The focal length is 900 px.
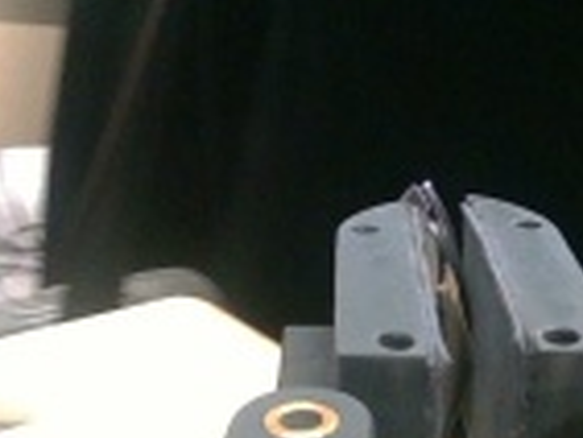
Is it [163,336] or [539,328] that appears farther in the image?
[163,336]

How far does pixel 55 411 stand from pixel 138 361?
0.314 ft

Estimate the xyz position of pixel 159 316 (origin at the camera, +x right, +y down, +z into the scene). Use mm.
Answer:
(-109, 81, 753)

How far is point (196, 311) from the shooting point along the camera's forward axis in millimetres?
776

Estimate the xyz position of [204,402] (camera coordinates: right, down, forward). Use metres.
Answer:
(-0.061, 0.132, 0.645)

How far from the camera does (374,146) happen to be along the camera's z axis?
150.8 centimetres

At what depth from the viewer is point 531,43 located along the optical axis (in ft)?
4.255

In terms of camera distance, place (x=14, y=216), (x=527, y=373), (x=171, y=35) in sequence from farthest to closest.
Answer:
1. (x=14, y=216)
2. (x=171, y=35)
3. (x=527, y=373)

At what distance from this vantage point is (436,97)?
1415 mm

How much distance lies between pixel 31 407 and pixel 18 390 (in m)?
0.019

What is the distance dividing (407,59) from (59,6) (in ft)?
2.423

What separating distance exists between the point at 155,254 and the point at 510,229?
1.680 meters

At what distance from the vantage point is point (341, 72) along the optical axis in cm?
153.8

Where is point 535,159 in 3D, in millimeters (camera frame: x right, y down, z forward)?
(363, -89, 1315)

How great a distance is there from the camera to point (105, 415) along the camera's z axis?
59.9cm

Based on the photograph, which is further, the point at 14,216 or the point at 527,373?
the point at 14,216

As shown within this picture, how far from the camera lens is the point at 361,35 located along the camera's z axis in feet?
4.917

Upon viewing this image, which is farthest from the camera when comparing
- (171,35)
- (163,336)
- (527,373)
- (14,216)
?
(14,216)

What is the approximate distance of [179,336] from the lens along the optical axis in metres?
0.726

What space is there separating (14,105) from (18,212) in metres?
0.410

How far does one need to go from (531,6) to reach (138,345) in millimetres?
858

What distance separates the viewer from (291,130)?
1.623 meters
